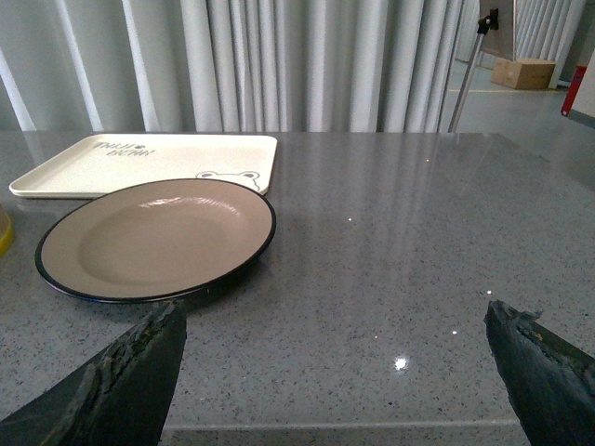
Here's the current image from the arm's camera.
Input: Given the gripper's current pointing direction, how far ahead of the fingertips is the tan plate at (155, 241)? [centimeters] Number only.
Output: 26.1
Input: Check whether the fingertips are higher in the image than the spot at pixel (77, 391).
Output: Yes
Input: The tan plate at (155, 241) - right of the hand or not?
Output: No
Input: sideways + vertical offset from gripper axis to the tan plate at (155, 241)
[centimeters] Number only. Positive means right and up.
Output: [-16.2, -14.2]
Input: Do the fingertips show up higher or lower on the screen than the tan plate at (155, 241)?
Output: Lower
